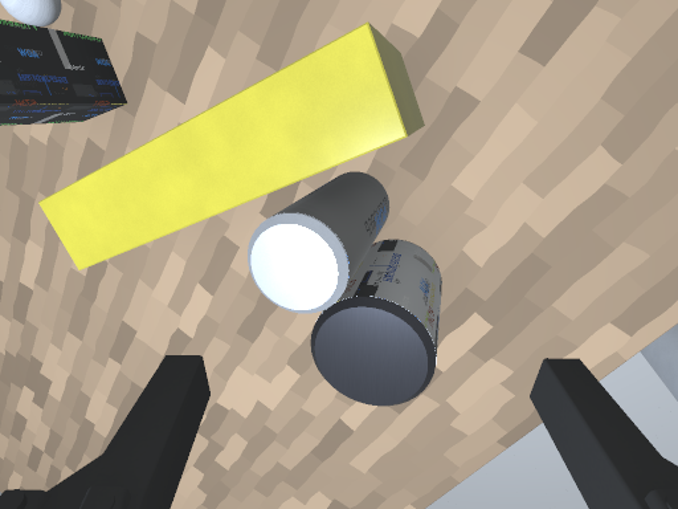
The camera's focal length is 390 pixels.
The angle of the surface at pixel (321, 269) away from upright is 90 degrees.
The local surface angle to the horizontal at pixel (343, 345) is 0 degrees.
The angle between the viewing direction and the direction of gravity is 26 degrees.
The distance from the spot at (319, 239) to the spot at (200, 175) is 8 centimetres.
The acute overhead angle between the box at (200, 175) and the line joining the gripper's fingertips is 24 degrees.
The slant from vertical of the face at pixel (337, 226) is 1 degree.
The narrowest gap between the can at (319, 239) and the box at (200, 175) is 1 centimetre.
